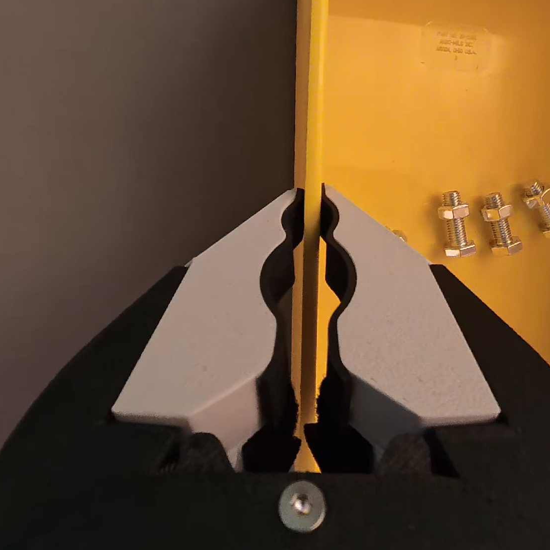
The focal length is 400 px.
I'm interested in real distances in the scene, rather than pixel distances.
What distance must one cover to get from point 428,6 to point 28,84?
207mm

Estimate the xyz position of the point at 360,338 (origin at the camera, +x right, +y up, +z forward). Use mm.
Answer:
(17, -11, 78)

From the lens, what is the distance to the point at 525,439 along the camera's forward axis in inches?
2.40

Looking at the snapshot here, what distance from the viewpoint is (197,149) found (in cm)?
20.6

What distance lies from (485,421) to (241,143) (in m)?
0.18

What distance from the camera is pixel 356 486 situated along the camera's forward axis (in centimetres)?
5.5

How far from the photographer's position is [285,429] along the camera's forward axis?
0.548 feet

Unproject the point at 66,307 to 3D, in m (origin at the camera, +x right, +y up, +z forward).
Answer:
(-0.103, -0.013, 0.218)

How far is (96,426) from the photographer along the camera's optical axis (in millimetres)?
70

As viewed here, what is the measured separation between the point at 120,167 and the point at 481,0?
0.22m

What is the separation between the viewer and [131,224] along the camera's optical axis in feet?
0.69

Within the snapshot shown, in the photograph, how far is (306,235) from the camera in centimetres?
12.2

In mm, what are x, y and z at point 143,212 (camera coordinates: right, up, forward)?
(-66, 34, 211)

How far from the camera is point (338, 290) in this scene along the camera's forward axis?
0.11 m

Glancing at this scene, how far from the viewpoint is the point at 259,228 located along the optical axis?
4.30 inches
